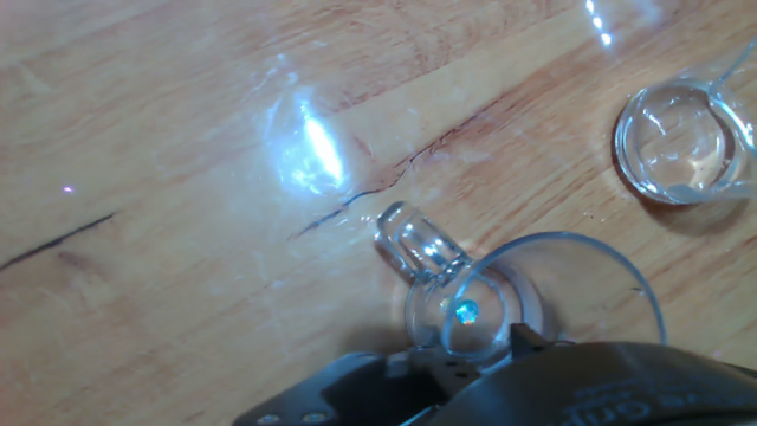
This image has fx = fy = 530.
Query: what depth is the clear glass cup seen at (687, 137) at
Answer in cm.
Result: Approximately 35.1 centimeters
